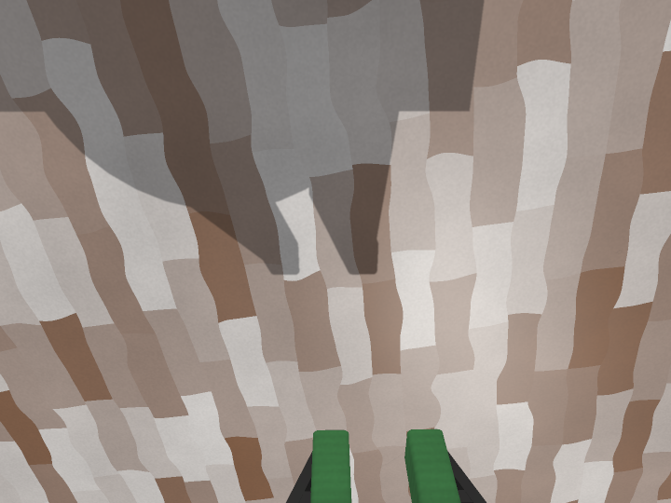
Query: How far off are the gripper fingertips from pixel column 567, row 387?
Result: 3.1 in
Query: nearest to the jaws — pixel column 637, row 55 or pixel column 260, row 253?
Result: pixel column 260, row 253
